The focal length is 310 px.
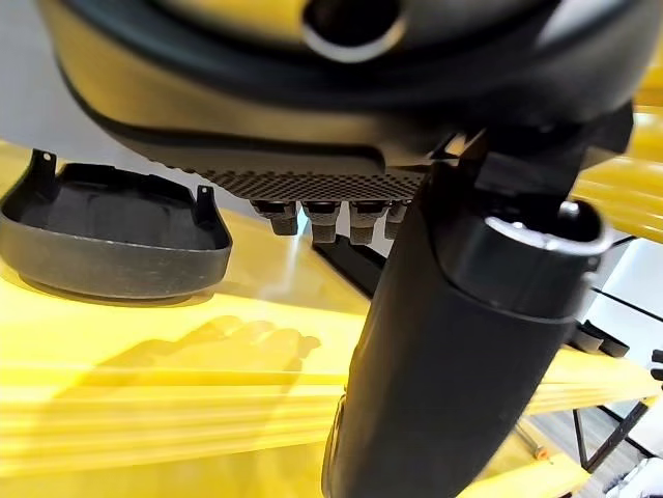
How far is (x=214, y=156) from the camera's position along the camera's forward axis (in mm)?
67

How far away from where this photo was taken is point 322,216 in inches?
5.69

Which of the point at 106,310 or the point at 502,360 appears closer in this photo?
the point at 502,360

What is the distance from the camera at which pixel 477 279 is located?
6.2cm

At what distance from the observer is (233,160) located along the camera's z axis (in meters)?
0.07

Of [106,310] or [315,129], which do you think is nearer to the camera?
[315,129]

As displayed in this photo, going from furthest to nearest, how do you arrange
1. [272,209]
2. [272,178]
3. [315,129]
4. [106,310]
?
[106,310]
[272,209]
[272,178]
[315,129]

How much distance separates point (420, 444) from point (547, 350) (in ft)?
0.12

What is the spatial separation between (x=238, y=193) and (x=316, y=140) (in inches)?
1.93

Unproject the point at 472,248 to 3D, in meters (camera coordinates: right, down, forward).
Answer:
(0.024, -0.002, 0.060)

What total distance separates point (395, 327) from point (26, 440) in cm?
19.6

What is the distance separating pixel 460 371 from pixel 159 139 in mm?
81

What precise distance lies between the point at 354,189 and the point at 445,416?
0.208 ft

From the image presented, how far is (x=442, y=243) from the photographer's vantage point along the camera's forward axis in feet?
0.21

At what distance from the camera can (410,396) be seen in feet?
0.25

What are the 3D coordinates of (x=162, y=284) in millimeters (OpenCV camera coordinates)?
(-125, 16, 214)

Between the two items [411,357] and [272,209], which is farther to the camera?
[272,209]

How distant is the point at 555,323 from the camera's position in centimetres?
6.3

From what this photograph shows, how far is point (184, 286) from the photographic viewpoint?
22.4cm

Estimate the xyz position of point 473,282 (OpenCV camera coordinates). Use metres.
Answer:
(0.025, 0.004, 0.063)

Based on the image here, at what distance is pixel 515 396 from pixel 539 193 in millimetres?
44

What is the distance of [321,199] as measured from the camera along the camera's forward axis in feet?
0.36

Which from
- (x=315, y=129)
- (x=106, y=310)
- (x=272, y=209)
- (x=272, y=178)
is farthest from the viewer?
(x=106, y=310)
